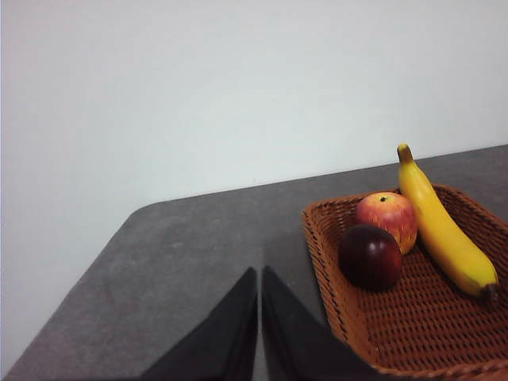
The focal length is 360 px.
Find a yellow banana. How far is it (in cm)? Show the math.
Pixel: (444, 226)
Edges: (421, 240), (452, 218)
Span in pixels = √((452 − 421)² + (240 − 218)²) = 38 px
Real span ≈ 4.0 cm
Depth = focal length × real span ÷ span in pixels = 360 × 4.0 ÷ 38 = 37.9 cm
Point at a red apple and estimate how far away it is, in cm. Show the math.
Pixel: (386, 220)
Edges: (364, 197), (416, 235)
Span in pixels = √((416 − 364)² + (235 − 197)²) = 64 px
Real span ≈ 7.0 cm
Depth = focal length × real span ÷ span in pixels = 360 × 7.0 ÷ 64 = 39.4 cm
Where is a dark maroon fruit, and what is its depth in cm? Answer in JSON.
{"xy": [371, 255], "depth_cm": 35.4}
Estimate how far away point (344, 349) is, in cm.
7.5
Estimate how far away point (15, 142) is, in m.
0.699
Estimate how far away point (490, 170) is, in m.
0.638
